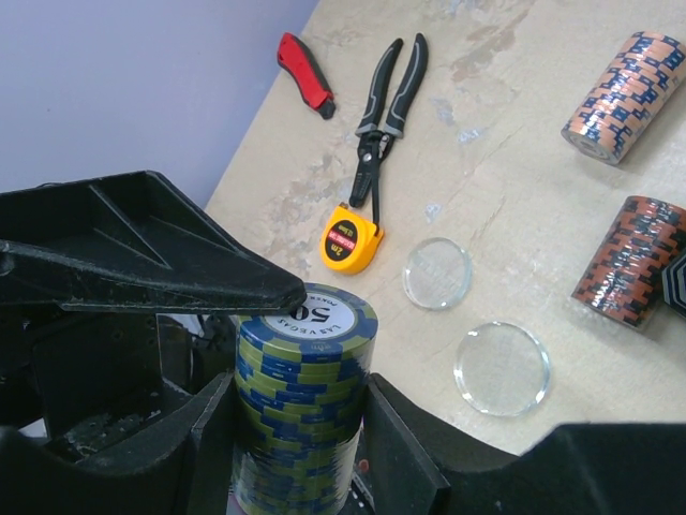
Q: Give me the range from the camera to the orange tape measure near (352, 241). Answer in inches. Return JSON.
A: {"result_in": 16.8}
Q: Give me the range from the camera to the pliers near (399, 108). Answer in inches. Return JSON.
A: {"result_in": 17.6}
Q: Give me the range from the camera to pixel (323, 365). Answer in inches. Return JSON.
A: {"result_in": 4.4}
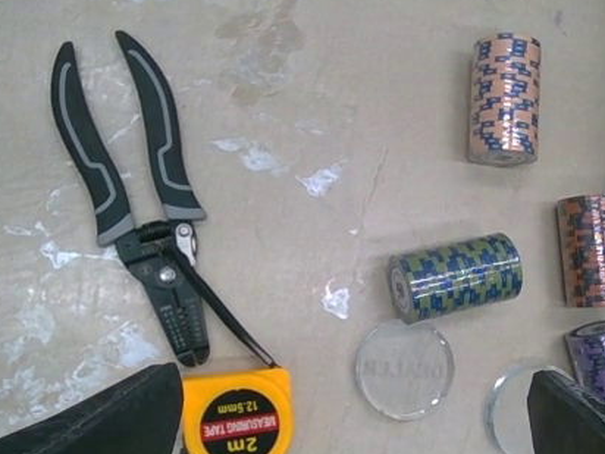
Q: Give me the range from the camera to the orange tape measure near (240, 423). Answer in inches. Return JSON.
A: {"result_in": 12.8}
Q: Give me the range from the camera to pixel (284, 375). Answer in inches. Return JSON.
A: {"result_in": 13.2}
Q: Give me the range from the camera to pixel (276, 240). Answer in inches. Return JSON.
A: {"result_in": 14.2}
